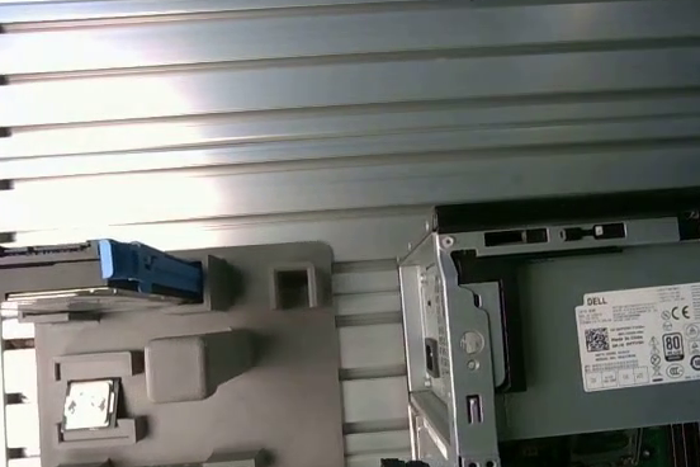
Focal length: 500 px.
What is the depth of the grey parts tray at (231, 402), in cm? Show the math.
Physical span ~ 21.7 cm
Edges: (39, 404), (338, 383)
Span in the image = sqrt((338 - 39)**2 + (404 - 383)**2) = 300 px
Distance from the camera = focal length * physical span / span in the image = 500 * 21.7 / 300 = 36.2 cm
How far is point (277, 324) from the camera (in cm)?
36.7
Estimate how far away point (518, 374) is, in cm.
20.6
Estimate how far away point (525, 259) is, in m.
0.215
